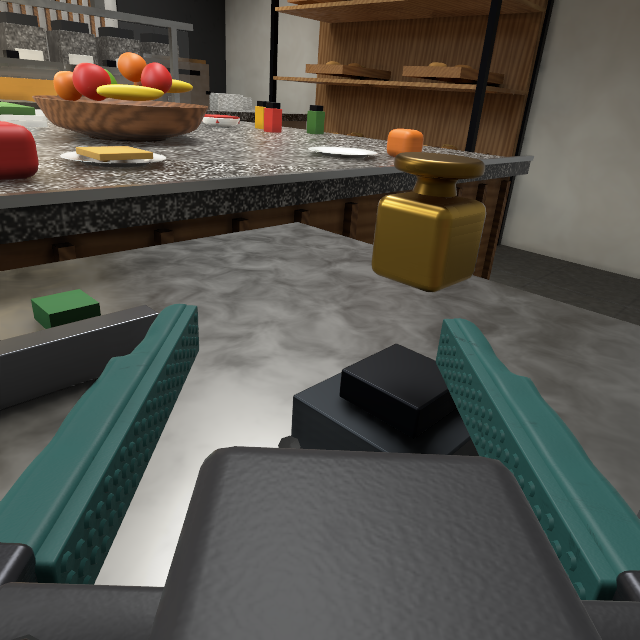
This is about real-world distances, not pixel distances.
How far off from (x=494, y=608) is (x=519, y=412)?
8.7cm

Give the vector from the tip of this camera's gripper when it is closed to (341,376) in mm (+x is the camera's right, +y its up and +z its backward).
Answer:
(16, -38, -206)

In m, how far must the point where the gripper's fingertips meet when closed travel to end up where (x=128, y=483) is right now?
0.082

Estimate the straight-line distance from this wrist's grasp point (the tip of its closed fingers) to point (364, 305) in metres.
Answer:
0.524

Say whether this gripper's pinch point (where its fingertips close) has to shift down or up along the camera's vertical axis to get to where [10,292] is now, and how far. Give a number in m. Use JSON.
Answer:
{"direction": "up", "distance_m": 0.041}

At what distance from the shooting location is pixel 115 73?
9.483 ft

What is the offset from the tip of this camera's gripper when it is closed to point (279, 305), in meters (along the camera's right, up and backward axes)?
(-0.054, 0.024, -0.500)

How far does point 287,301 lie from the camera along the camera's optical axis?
2.242 feet

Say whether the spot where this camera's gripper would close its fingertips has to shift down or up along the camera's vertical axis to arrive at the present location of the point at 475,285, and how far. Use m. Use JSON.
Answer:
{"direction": "up", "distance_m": 0.060}

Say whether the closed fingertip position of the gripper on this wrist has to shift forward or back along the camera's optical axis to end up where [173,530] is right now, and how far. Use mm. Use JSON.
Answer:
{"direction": "forward", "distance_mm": 151}

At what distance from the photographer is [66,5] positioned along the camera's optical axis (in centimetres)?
287.9

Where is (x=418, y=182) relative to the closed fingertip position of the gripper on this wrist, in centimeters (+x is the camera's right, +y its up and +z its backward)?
(6.2, 9.2, -14.6)

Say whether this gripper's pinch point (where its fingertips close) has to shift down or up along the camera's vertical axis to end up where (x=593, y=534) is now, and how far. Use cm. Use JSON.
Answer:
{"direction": "down", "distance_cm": 3.1}

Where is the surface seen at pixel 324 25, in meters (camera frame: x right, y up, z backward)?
(0.046, 2.991, -5.060)

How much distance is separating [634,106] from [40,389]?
14.019ft

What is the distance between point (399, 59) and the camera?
15.012 feet

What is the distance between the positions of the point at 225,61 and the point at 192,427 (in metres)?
7.003

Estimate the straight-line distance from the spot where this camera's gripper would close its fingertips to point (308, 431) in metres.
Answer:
0.225

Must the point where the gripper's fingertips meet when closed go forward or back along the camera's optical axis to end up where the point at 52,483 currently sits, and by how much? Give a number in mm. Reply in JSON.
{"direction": "back", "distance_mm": 83}

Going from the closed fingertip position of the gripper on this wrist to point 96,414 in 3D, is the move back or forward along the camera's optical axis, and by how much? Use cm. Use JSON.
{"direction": "back", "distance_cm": 6.4}
